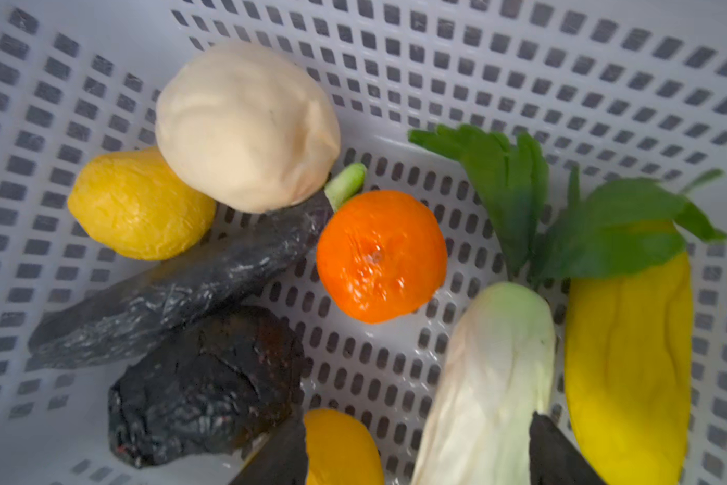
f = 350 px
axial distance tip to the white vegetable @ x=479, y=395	4.1 centimeters
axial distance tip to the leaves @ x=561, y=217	9.6 centimeters
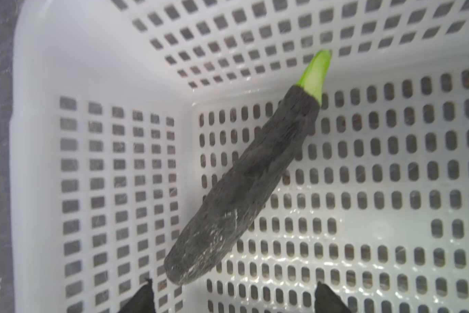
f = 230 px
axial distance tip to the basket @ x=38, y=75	6.2 centimeters
